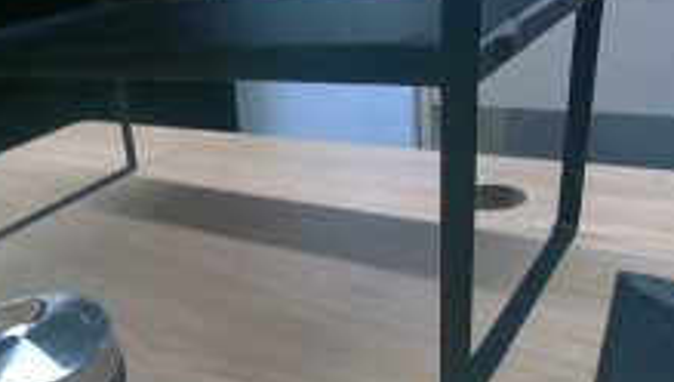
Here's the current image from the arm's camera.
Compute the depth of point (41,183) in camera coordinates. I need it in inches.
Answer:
I'd estimate 31.1 inches.
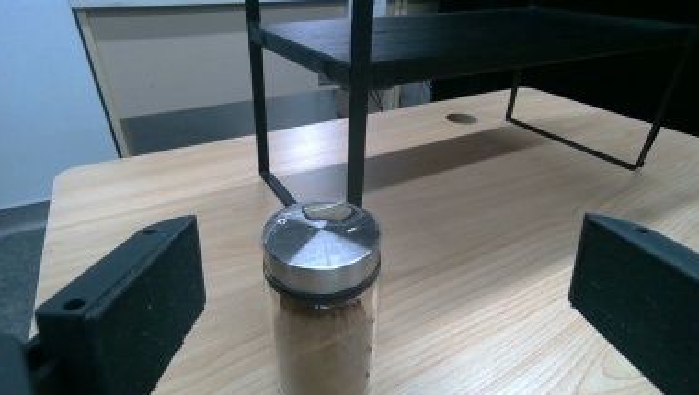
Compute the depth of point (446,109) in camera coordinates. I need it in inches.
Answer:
I'd estimate 35.4 inches.
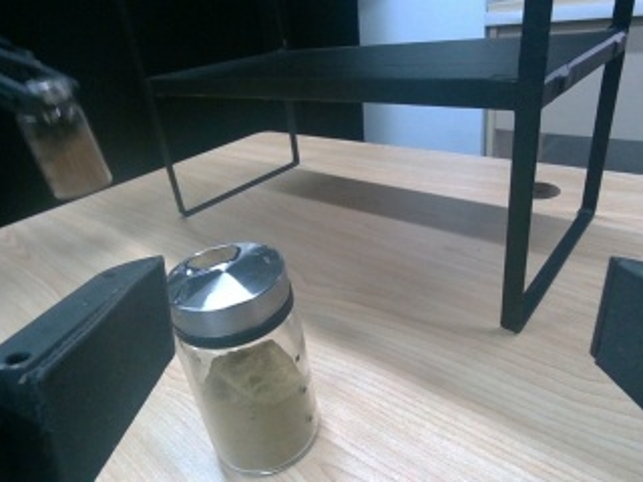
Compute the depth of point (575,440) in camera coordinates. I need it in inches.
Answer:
I'd estimate 10.1 inches.
